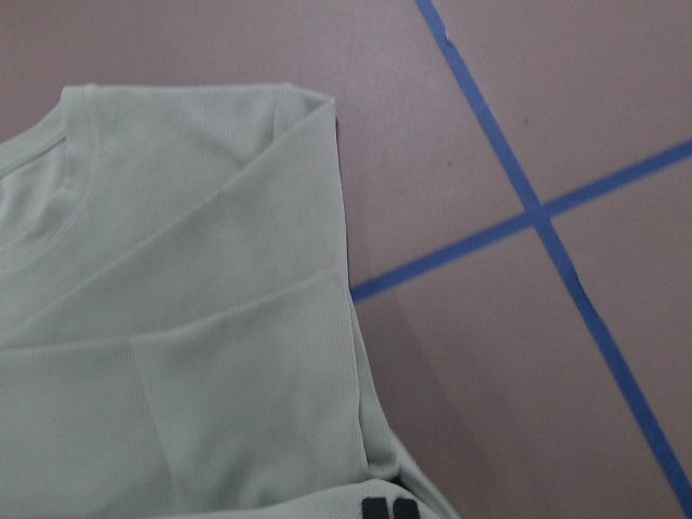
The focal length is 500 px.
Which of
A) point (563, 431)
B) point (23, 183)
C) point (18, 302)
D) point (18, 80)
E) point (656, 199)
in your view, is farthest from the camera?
point (18, 80)

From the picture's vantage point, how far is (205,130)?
1.121 feet

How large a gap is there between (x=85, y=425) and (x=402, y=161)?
0.834ft

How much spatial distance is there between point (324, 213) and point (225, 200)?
66mm

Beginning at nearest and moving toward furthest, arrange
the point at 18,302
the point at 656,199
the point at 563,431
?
the point at 563,431 < the point at 656,199 < the point at 18,302

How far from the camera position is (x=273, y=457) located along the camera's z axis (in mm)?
281

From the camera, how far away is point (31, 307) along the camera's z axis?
326mm

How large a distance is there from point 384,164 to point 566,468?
0.669 feet

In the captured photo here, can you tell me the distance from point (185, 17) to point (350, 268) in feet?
0.756

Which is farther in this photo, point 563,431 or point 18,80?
point 18,80

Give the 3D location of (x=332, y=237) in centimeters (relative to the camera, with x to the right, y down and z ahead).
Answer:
(-0.9, -1.3, 31.1)

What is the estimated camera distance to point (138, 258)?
1.067ft

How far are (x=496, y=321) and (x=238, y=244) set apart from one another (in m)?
0.164

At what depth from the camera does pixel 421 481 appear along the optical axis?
26.0cm

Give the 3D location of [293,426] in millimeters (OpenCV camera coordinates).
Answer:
(-30, 95, 281)

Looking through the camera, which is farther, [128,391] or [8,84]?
[8,84]

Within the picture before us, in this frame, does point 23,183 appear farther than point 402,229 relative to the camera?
Yes

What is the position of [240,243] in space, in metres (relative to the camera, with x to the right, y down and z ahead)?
(-0.067, -0.009, 0.316)

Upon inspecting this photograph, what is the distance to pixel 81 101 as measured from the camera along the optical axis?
36.5 cm

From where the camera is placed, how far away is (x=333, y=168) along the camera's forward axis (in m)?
0.326

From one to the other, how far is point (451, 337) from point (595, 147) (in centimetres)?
14.8

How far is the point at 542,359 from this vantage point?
11.06 inches

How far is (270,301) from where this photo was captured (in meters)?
0.304
